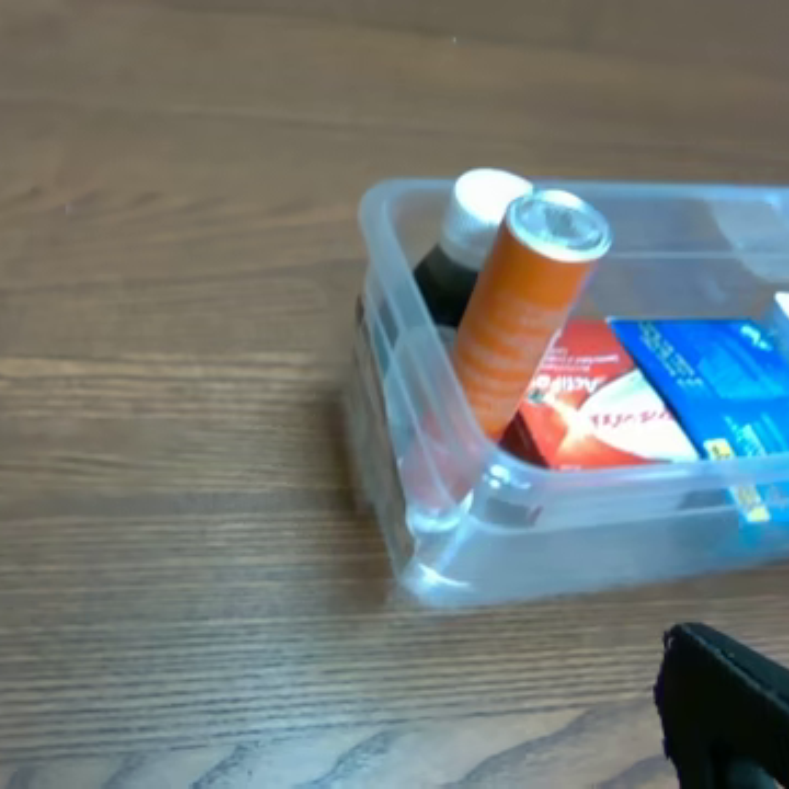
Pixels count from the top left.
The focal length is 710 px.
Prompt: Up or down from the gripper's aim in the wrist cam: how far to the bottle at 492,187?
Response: 3.2cm up.

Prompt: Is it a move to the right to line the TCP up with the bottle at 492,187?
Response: Yes.

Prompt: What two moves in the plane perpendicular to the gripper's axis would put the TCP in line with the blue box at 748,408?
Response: 18.4cm to the right, 6.5cm down.

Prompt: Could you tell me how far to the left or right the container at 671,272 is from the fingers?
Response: 15.6cm to the right.

